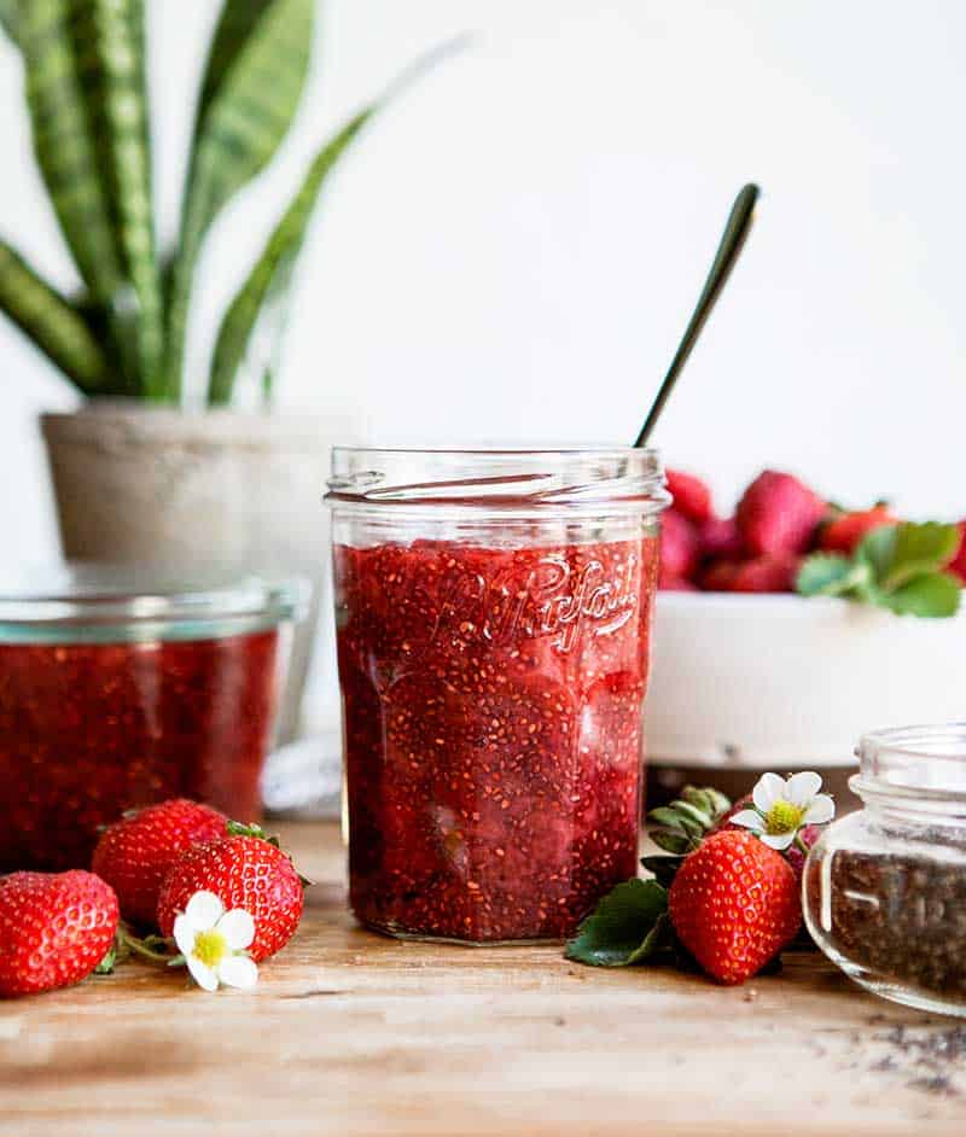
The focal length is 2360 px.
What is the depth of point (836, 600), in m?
0.681
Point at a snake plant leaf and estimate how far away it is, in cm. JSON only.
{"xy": [287, 249], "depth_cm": 80.1}
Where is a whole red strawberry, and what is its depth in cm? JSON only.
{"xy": [734, 904], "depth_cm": 54.3}
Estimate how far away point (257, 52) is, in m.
0.797
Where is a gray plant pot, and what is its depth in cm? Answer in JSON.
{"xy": [201, 502], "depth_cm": 78.0}
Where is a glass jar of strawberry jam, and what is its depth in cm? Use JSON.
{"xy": [494, 681], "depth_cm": 56.3}
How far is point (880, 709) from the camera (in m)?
0.687
